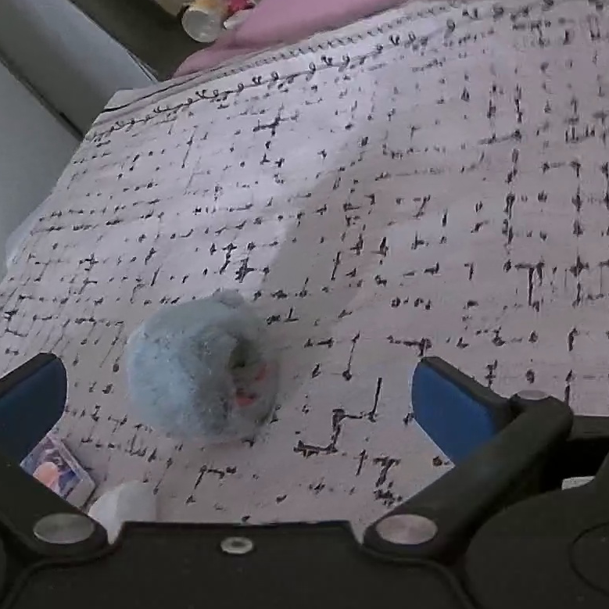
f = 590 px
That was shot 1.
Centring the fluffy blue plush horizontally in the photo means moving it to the right.
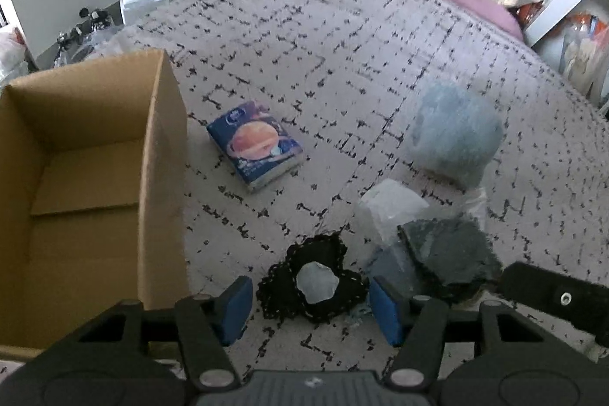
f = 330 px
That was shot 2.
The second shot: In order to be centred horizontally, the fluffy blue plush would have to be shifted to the left.
